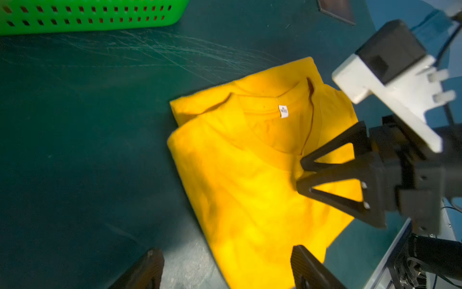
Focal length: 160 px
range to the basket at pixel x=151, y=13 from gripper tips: 7.2 inches.
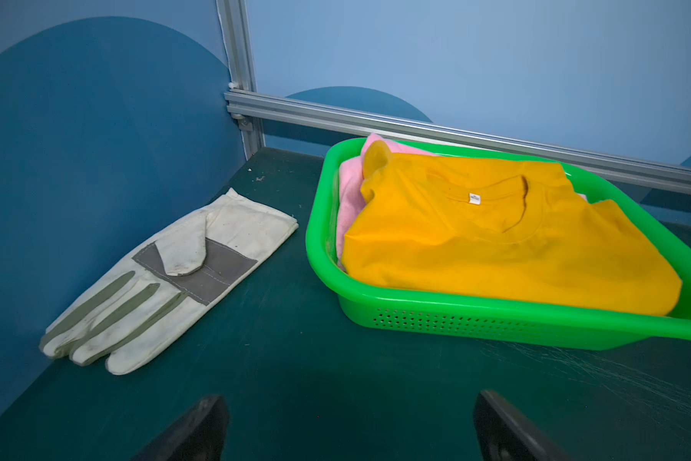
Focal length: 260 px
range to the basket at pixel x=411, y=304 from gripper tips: 4.5 inches.
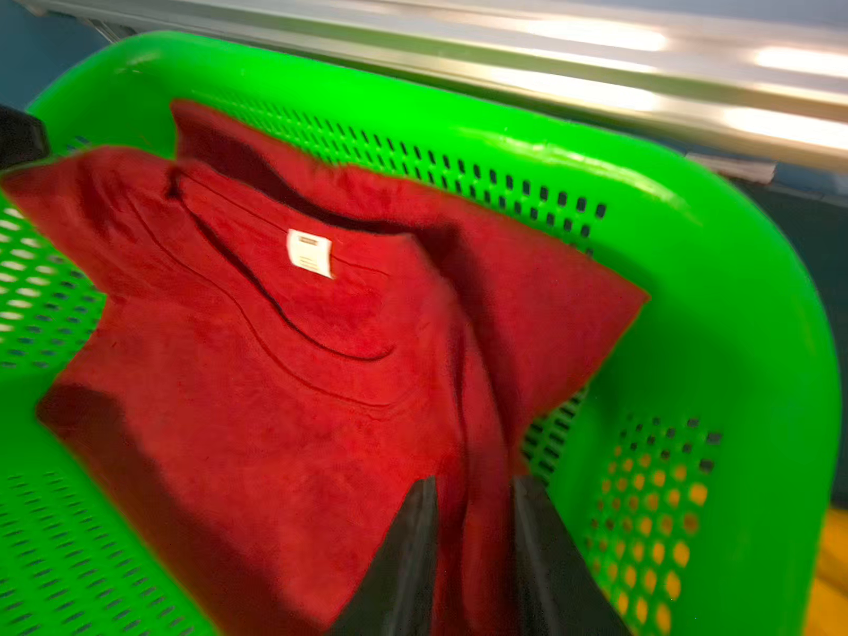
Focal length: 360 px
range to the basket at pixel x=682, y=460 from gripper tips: 2.8 inches.
